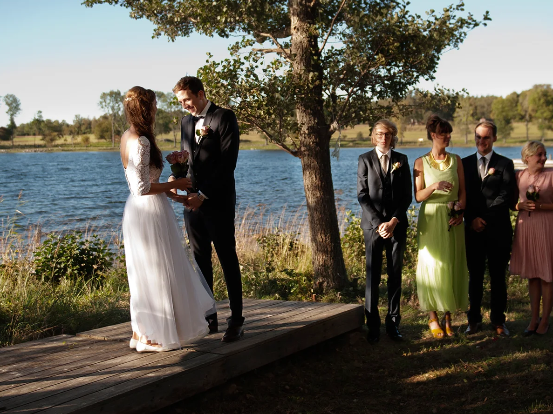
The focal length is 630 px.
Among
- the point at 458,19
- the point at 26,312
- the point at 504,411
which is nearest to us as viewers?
the point at 504,411

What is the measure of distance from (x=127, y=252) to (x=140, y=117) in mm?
973

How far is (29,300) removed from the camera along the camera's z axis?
22.2 feet

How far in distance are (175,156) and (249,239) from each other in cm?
720

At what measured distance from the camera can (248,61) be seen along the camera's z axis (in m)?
7.85

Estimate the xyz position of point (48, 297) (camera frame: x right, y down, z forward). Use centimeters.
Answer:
(-256, 102, 716)

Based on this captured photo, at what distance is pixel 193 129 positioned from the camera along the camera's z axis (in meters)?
5.02

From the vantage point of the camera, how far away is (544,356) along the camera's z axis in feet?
17.8

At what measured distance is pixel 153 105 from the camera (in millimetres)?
4458

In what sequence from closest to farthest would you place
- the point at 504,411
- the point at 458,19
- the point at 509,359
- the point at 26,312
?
the point at 504,411 < the point at 509,359 < the point at 26,312 < the point at 458,19

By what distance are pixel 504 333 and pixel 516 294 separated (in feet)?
6.60

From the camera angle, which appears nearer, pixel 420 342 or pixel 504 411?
pixel 504 411

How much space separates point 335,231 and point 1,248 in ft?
17.6

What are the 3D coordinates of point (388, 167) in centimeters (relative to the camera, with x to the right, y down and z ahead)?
(108, -38, 601)

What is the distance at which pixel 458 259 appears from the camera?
6153 mm

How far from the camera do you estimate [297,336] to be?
5.29 meters

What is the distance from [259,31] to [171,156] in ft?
15.2

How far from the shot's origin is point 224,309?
622 cm

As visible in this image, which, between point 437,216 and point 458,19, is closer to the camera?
point 437,216

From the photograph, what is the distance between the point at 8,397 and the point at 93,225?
12.9m

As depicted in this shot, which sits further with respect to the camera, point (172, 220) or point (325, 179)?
point (325, 179)

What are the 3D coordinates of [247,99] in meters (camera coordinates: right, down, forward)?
(-0.37, -1.37, 7.95)

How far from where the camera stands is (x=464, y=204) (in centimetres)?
604
